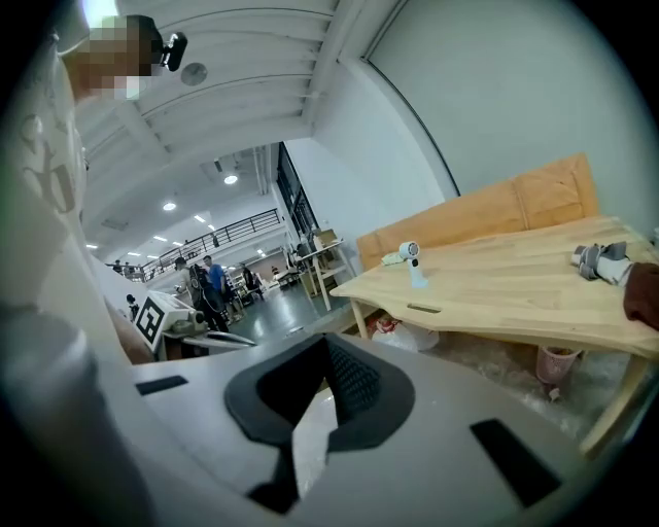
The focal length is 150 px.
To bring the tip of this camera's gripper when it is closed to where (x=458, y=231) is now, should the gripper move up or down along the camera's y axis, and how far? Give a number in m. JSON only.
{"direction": "up", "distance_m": 0.233}

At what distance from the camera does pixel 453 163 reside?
85.7 centimetres

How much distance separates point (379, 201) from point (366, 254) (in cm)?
65.3

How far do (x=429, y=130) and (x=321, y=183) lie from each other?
68.79 inches

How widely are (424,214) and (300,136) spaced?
2.094 metres

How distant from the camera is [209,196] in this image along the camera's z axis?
450.6cm

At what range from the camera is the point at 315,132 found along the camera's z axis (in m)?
1.911

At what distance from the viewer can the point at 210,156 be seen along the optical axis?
1.584 metres

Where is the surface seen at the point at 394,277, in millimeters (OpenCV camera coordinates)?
(348, 98, 783)

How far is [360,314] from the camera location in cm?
96.8

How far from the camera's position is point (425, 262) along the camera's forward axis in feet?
2.537

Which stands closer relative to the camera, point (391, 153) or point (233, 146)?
point (391, 153)

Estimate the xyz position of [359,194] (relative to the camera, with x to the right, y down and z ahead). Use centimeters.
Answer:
(35.0, -72.9, 166.9)

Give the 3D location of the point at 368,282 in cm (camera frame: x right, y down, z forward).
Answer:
(23.2, 14.1, 90.1)

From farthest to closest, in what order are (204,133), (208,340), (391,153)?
(204,133)
(391,153)
(208,340)

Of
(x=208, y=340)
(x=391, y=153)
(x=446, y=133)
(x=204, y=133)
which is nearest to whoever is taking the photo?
(x=208, y=340)

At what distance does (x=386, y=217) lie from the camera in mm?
1455

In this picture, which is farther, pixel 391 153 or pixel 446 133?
pixel 391 153

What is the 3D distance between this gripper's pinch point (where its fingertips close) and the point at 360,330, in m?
1.001

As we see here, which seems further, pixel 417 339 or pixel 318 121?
pixel 318 121

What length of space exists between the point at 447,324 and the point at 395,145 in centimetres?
130.0

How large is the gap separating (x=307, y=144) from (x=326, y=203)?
1.086 meters

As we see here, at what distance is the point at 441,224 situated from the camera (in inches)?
36.90

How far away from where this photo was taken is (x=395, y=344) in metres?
0.731

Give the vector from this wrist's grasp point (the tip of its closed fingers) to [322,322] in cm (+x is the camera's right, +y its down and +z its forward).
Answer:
(-6.2, 69.1, 163.2)

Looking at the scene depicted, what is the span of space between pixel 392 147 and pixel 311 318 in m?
2.064

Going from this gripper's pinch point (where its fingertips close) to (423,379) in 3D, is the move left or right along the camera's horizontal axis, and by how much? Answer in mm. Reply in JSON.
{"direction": "right", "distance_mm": 42}
